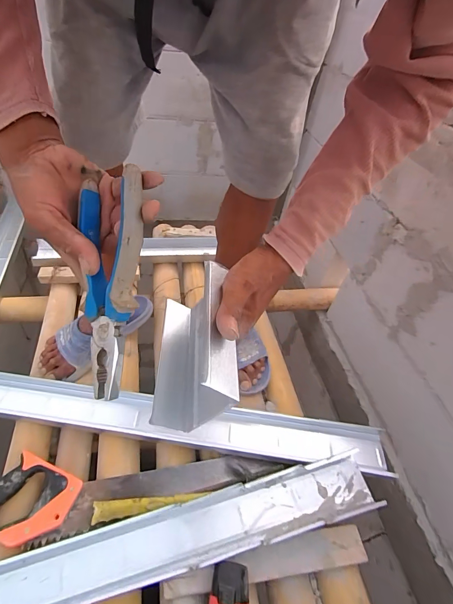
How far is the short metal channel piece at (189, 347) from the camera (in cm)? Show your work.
Edge pixels: (210, 261), (188, 432)
True size ≈ 17.3 cm
Apparent size = √((210 - 188)² + (432 - 261)²) = 172 px
Focal length ≈ 320 px
Depth = focal length × true size / apparent size = 320 × 17.3 / 172 = 32.2 cm
